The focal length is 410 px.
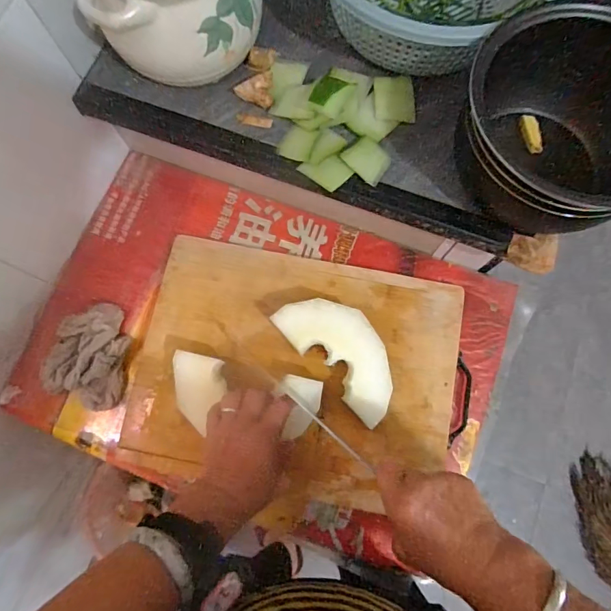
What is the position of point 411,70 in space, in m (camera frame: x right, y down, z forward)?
(0.117, -0.261, 0.455)

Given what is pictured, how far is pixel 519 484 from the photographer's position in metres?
1.18

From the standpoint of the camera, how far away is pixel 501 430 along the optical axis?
1228mm

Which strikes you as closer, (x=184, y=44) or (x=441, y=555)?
(x=441, y=555)

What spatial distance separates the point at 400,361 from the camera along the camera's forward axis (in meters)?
0.53

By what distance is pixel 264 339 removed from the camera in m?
0.54

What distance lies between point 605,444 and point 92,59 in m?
1.52

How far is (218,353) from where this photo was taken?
534mm

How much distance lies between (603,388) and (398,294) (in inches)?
41.74

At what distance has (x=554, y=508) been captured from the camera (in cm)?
116.1

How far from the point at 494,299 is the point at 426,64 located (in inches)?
12.18

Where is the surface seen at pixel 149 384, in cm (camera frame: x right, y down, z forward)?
(-20.0, 10.1, 52.5)

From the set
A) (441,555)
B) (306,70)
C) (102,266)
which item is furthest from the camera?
(102,266)

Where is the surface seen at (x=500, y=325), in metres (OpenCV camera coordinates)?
(0.267, 0.028, 0.563)

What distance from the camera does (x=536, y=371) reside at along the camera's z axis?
122.6 centimetres

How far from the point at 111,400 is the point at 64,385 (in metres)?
0.06

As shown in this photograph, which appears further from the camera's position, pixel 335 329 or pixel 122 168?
pixel 122 168

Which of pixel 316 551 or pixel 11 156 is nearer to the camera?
pixel 11 156

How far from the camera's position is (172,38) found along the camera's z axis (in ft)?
1.36

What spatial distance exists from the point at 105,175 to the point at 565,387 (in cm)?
131.0

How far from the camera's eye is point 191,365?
48.6cm

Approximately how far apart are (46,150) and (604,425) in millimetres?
1510

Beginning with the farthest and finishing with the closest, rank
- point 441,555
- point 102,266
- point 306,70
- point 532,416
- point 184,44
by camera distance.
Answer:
point 532,416
point 102,266
point 306,70
point 184,44
point 441,555
